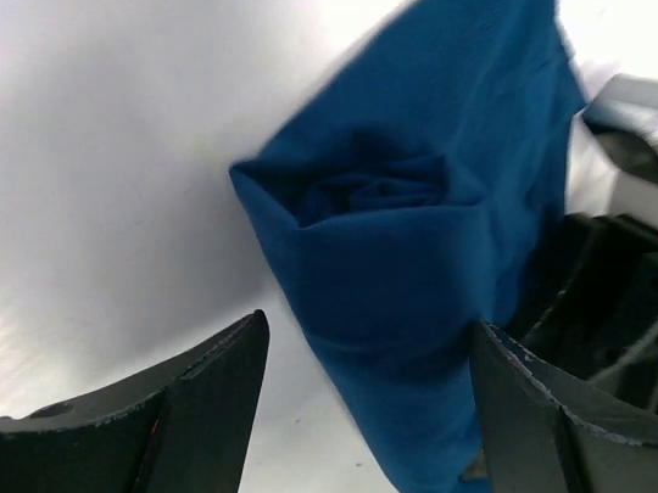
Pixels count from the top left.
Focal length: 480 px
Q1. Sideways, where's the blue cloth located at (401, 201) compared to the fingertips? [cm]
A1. Right: 1.0 centimetres.

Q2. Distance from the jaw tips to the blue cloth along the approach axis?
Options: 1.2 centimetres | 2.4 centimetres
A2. 2.4 centimetres

